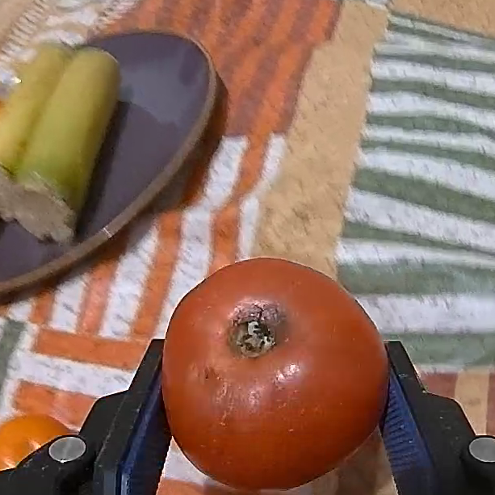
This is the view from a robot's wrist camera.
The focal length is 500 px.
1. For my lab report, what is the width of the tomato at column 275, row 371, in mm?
approx. 45 mm
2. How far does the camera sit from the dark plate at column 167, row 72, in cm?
approx. 26 cm
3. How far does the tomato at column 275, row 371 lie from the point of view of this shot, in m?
approx. 0.09 m
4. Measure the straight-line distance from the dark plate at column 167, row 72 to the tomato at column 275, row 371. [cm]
approx. 22 cm
